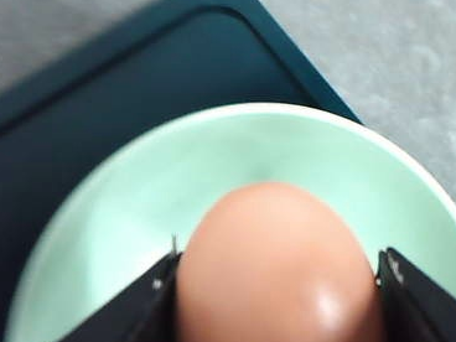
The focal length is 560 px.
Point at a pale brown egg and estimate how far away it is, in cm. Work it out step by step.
Pixel: (283, 337)
Opposite edges: (176, 306), (379, 306)
Apparent size = 379 - 176 = 203 px
Real size ≈ 4.0 cm
Depth = focal length * real size / apparent size = 560 * 4.0 / 203 = 11.0 cm
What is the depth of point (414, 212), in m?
0.185
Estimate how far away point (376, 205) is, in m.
0.194
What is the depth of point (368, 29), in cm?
26.4
